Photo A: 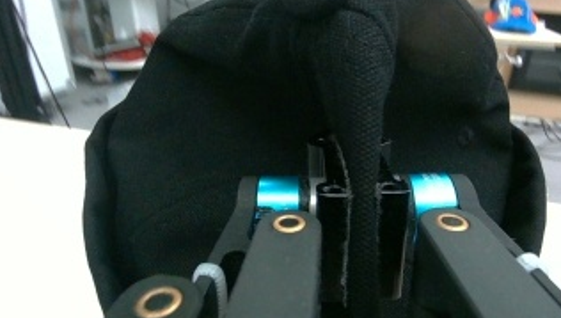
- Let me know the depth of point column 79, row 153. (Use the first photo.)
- Approximately 0.49 m
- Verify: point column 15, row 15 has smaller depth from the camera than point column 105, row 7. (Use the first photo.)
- Yes
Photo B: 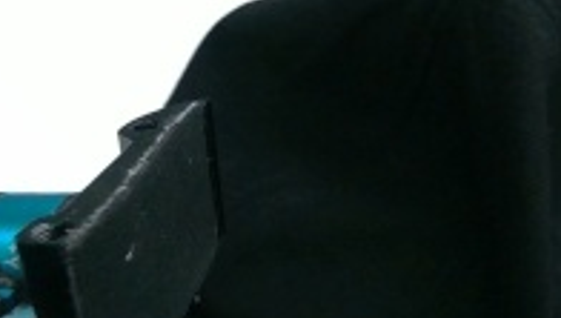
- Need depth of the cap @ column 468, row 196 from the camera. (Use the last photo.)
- Approximately 0.13 m
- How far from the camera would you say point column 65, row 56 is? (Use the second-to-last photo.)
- Approximately 2.39 m
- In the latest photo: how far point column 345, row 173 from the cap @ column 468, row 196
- Approximately 0.03 m
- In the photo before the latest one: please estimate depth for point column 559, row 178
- Approximately 1.72 m
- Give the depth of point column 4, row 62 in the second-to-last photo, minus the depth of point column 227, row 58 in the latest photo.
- 1.13 m
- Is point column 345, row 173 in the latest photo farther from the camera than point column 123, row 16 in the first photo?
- No
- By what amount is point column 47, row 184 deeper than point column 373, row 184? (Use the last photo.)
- Approximately 0.09 m
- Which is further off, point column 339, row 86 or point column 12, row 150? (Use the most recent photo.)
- Point column 12, row 150
